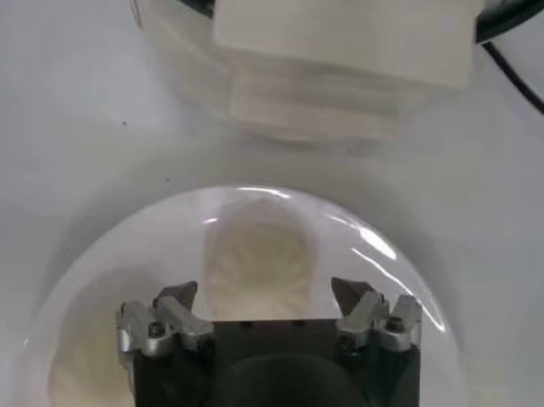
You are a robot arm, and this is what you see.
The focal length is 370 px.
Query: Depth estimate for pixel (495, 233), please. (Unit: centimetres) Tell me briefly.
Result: I'd estimate 31.4 centimeters.
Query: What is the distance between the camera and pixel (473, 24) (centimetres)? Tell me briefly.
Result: The depth is 11.7 centimeters.
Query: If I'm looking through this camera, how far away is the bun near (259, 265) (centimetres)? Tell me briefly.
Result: About 27.5 centimeters from the camera.
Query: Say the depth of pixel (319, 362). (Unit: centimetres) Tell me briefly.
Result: 13.3 centimeters from the camera.
